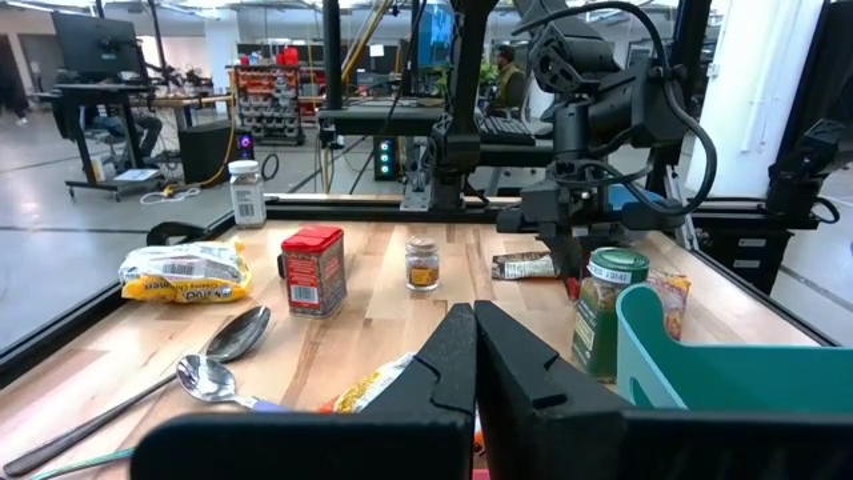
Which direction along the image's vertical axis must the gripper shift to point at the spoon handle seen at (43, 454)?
down
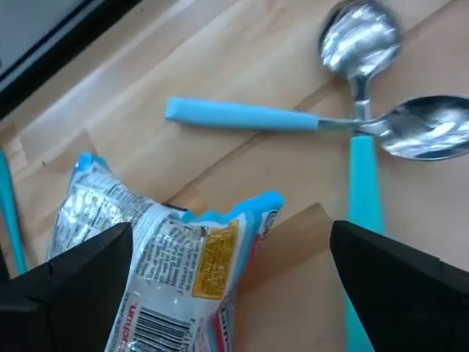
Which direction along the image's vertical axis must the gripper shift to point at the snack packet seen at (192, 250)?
down
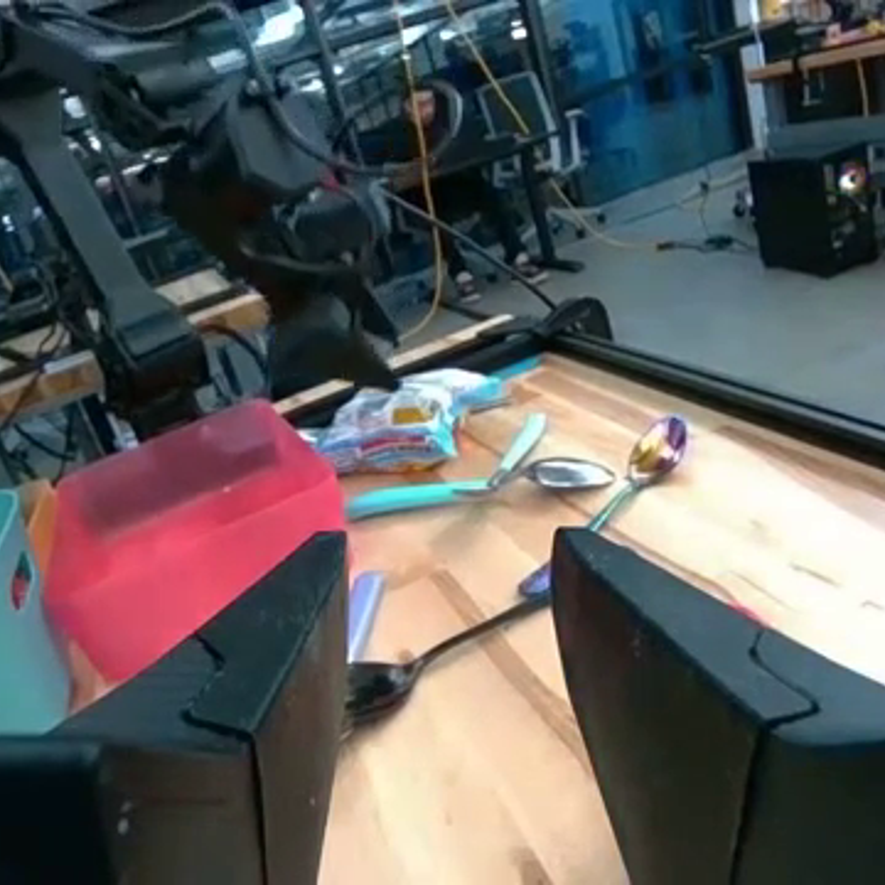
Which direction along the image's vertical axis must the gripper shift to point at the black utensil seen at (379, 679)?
down
